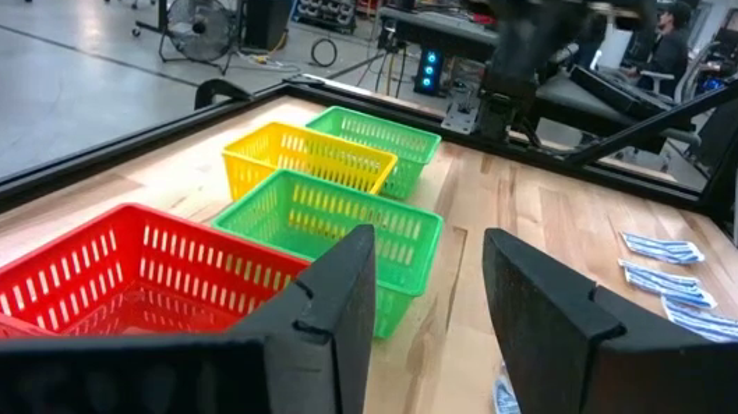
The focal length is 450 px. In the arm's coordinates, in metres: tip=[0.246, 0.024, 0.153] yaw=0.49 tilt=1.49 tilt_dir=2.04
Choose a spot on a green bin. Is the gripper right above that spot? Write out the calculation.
Green bin: pixel (300, 211)
Spot straight below the gripper: below the picture
Gap right in the picture ~ -0.064 m
Gap up in the picture ~ 0.275 m
Picture right, in the arm's axes = (cos(yaw), sin(yaw)) = (cos(0.49), sin(0.49)) = (0.882, 0.471)
Picture up, in the arm's axes = (-sin(yaw), cos(yaw)) = (-0.471, 0.882)
Move = gap right * picture right + gap up * picture up = -0.064 * (0.882, 0.471) + 0.275 * (-0.471, 0.882) = (-0.186, 0.212) m
Target = tip + move = (0.246, 0.024) + (-0.186, 0.212) = (0.060, 0.236) m
Distance to move = sqrt((-0.186)**2 + 0.212**2) = 0.282 m
Lined up (within 0.02 m)? 0.282 >= 0.02, so no
